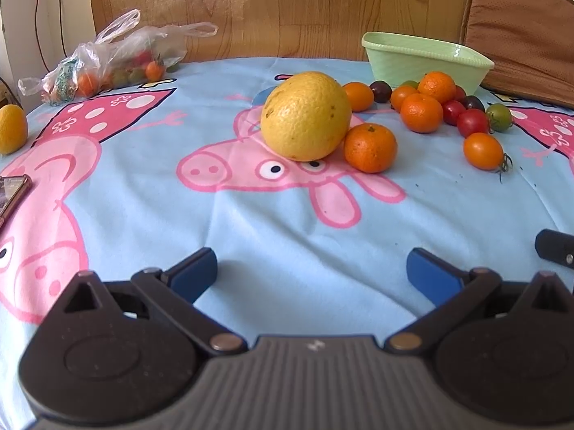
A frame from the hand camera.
[request] Measuring x from the photo's centre, increasing to the right, is the pale green bowl at (426, 64)'s horizontal error positive or negative?
[reply] positive
[request] If a divider were set up midway between the orange tomato at (483, 151) and the tangerine at (370, 147), which compartment would the orange tomato at (483, 151) end up in, from the camera's view: left or right?
[reply] right
[request] If the orange tomato at (483, 151) were dragged vertically to the bottom of the photo, would the bottom-left quarter contain it?
[reply] no
